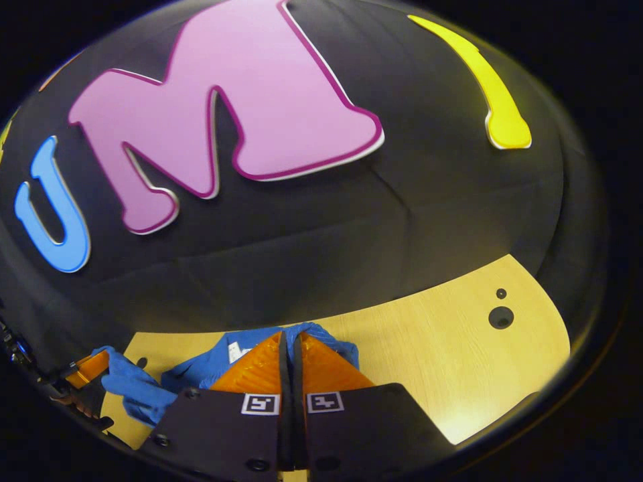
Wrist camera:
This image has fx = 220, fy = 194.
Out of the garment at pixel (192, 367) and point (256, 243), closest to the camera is point (256, 243).
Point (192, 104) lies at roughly 14 centimetres from the camera.
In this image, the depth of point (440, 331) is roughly 30 centimetres.
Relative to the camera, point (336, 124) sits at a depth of 18 centimetres.
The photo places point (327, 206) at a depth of 24 centimetres.
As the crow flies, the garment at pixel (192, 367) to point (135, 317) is 23 centimetres.
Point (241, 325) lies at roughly 39 centimetres from the camera.
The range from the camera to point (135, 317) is 37 centimetres.
